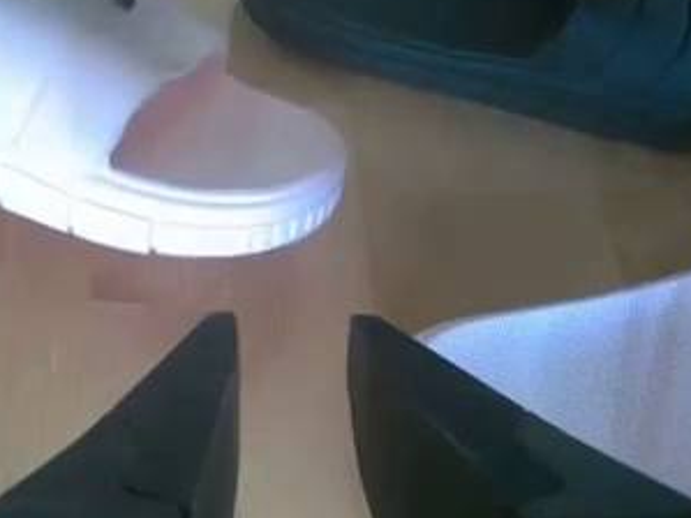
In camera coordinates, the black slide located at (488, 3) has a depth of 32 centimetres.
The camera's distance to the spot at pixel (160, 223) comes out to 19 centimetres.
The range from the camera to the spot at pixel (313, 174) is 22 centimetres.
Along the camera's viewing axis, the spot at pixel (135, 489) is 6 centimetres out.
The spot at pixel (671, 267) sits 30 centimetres from the camera.
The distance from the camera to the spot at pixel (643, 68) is 30 centimetres.
